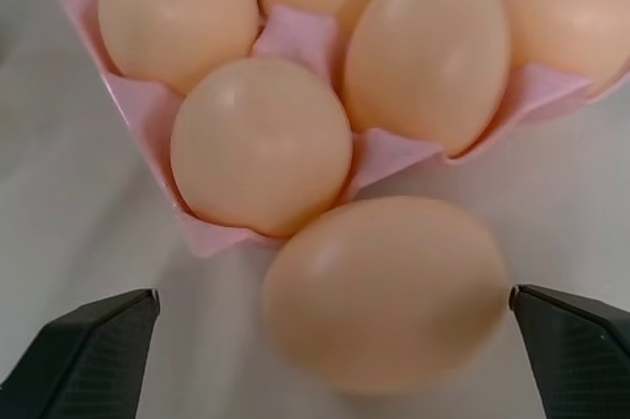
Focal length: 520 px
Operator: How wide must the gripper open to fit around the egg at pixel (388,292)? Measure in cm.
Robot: It measures about 5 centimetres.
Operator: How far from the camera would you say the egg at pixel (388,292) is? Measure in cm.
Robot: It's about 9 centimetres away.
